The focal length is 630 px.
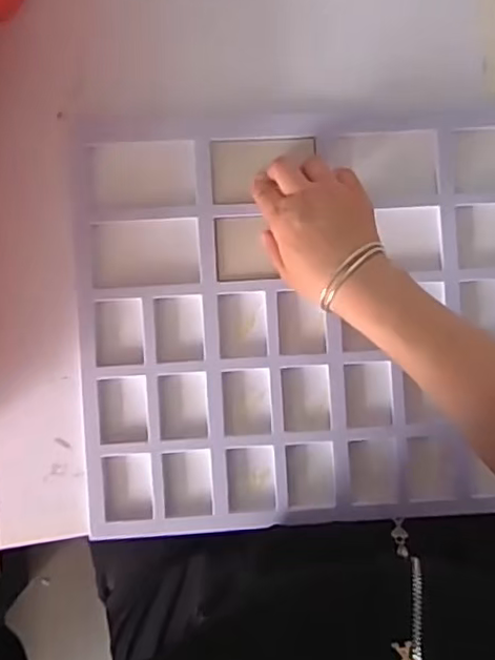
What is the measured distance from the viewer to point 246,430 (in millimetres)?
548

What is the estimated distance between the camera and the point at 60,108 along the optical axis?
55.0 centimetres

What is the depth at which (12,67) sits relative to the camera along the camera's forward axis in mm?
529

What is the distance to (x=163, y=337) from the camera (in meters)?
0.550

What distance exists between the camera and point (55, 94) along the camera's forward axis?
0.544 metres

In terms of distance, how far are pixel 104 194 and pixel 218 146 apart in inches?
4.18

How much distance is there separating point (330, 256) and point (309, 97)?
0.171 m

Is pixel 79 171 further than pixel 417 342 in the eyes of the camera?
Yes

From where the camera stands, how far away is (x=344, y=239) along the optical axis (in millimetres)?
446

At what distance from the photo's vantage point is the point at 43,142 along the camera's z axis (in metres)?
0.551

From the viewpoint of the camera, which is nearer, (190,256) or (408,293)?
(408,293)

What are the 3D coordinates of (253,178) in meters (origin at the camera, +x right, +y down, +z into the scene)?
(0.006, -0.130, 0.528)

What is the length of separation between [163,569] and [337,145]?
0.421 m

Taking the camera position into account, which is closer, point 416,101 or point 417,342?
point 417,342

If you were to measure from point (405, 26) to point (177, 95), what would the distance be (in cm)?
20.6

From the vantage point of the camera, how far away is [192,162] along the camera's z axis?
21.02 inches

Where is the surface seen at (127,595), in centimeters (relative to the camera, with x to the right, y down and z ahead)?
(-11.2, 25.3, 64.5)

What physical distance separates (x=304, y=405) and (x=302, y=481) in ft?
0.212

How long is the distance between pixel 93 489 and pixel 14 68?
1.168ft

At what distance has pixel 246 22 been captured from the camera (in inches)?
20.31

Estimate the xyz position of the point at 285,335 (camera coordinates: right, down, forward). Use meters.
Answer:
(0.034, 0.004, 0.543)
